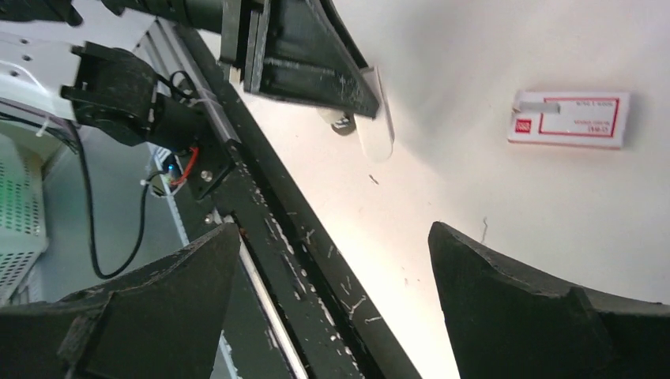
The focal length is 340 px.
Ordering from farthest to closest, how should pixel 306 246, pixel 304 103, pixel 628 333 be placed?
pixel 306 246 > pixel 304 103 > pixel 628 333

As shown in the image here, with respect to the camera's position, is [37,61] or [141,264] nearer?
[37,61]

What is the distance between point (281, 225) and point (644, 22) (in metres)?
0.335

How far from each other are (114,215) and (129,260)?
0.388 feet

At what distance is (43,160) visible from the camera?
725 millimetres

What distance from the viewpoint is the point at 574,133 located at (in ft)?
0.746

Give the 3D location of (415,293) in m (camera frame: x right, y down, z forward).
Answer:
(0.062, 0.082, 0.269)

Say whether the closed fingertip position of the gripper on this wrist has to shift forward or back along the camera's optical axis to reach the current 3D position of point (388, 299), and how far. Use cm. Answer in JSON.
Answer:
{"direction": "forward", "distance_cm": 13.0}

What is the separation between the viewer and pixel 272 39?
20.1 cm

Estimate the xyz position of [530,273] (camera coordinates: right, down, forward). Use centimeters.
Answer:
(5.1, 2.2, 9.0)

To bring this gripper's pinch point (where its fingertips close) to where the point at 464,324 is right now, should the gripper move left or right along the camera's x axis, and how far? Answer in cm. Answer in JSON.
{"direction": "right", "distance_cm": 4.2}

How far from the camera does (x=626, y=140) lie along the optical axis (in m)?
0.224

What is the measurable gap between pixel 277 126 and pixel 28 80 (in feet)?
0.749

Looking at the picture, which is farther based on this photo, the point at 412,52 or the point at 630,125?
the point at 412,52

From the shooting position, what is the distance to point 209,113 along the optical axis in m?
0.454

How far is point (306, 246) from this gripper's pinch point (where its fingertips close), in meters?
0.210

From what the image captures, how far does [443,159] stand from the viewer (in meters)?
0.284

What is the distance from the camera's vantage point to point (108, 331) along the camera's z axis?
0.205 ft

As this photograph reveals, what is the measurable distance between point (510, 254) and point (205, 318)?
213 millimetres

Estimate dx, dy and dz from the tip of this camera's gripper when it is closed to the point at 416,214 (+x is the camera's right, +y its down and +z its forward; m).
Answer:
(0.068, 0.003, 0.135)

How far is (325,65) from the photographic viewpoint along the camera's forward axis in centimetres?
21.0

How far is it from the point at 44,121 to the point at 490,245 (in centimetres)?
79.6

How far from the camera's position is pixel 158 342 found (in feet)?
0.264

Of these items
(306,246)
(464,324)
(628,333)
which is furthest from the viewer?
(306,246)

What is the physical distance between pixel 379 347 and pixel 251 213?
0.193m

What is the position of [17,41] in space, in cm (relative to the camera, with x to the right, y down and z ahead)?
(-28.7, -13.3, 30.2)

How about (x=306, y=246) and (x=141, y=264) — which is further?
(x=141, y=264)
